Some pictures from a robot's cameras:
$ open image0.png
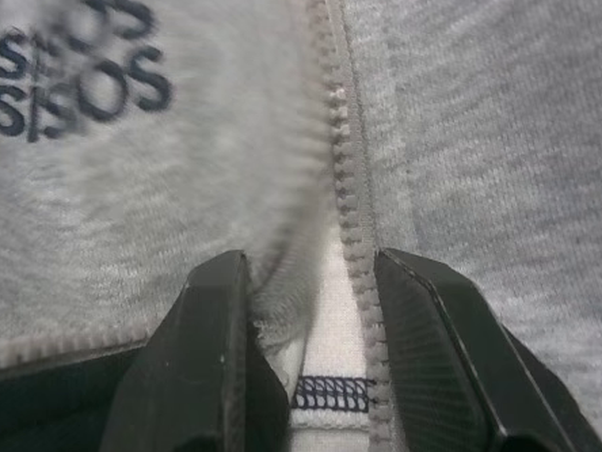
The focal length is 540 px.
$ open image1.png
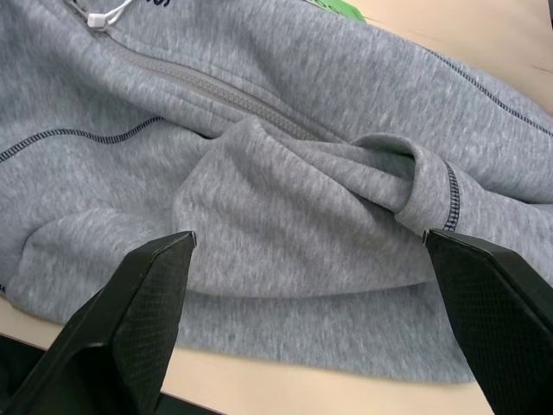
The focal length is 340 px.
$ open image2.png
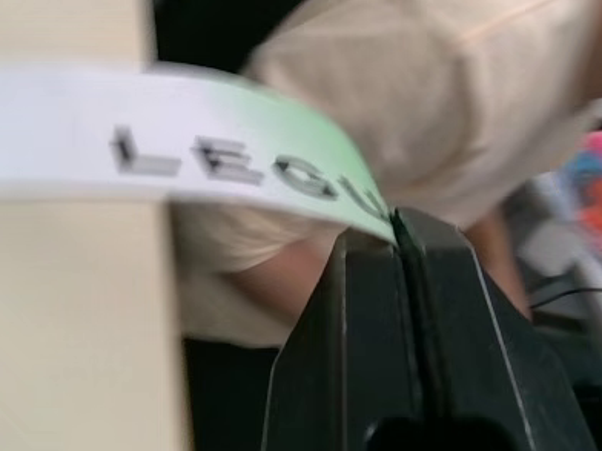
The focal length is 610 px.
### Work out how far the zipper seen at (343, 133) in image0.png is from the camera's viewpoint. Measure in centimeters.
It's roughly 10.2 centimeters from the lens.

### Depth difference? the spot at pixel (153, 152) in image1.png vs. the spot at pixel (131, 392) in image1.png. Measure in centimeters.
The spot at pixel (153, 152) in image1.png is farther by 13.9 centimeters.

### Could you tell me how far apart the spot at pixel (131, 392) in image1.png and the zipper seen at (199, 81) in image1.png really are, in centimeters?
I get 17.2 centimeters.

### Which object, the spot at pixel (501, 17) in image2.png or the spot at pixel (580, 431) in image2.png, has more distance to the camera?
The spot at pixel (501, 17) in image2.png is the more distant one.

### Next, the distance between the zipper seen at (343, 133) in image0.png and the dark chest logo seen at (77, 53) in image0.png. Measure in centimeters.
The distance is about 5.4 centimeters.

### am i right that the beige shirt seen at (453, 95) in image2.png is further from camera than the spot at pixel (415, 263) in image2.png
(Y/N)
Y

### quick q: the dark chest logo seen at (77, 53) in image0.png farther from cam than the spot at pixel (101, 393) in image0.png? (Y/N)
Y

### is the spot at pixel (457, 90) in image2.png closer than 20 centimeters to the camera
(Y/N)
N

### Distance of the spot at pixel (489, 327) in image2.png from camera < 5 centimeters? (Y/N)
N

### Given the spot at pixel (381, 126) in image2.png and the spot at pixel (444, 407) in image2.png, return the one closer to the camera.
The nearer one is the spot at pixel (444, 407) in image2.png.

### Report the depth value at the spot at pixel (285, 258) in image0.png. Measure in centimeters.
Close to 9.7 centimeters.

